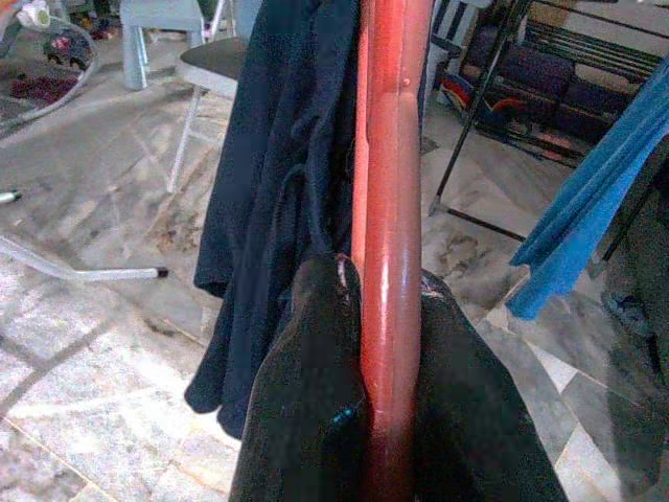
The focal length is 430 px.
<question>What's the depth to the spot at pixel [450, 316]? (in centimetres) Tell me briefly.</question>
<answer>7.1 cm, roughly.</answer>
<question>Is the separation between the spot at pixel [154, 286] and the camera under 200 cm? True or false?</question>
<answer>true</answer>
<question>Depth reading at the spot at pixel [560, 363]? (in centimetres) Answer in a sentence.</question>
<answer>I'd estimate 110.5 cm.</answer>
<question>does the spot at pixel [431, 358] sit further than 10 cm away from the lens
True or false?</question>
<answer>false</answer>
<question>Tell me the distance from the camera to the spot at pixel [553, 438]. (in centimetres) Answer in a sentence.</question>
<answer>I'd estimate 94.2 cm.</answer>
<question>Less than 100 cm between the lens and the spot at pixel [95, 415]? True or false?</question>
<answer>true</answer>
